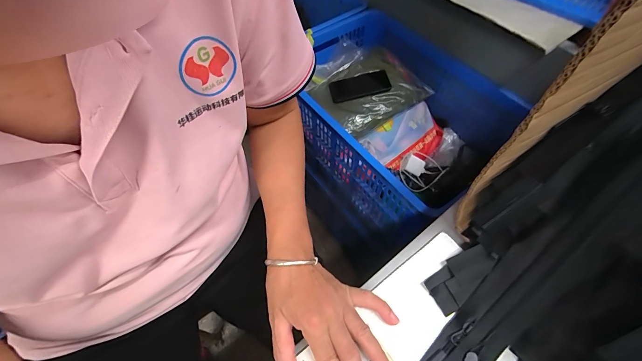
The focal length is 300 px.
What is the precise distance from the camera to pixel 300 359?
0.300m

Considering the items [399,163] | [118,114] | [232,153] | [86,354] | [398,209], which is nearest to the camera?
[118,114]

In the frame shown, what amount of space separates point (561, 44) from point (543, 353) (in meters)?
0.606

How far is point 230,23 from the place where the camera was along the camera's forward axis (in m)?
0.225

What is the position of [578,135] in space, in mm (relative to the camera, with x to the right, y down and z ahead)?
(234, -41, 272)

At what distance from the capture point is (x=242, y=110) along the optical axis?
11.42 inches

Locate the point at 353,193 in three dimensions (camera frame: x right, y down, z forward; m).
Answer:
(0.088, 0.034, 0.802)

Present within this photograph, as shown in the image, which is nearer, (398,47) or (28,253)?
(28,253)

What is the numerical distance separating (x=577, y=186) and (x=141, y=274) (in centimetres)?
44.2

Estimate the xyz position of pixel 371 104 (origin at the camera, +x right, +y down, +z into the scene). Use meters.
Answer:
(0.140, -0.212, 0.828)

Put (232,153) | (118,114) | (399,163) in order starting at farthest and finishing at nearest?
(399,163) → (232,153) → (118,114)

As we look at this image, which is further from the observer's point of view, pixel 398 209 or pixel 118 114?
pixel 398 209

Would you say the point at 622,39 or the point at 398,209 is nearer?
the point at 622,39

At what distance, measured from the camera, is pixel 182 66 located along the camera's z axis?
0.221m

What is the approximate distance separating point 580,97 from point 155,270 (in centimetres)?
44.6

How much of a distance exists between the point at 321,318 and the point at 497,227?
21.6 cm

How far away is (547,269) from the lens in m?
0.298

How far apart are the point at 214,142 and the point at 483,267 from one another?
1.029ft

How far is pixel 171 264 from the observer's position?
340 mm

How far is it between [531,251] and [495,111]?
55.7 cm

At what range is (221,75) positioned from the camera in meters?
0.248

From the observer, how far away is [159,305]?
364mm

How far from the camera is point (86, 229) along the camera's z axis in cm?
23.3
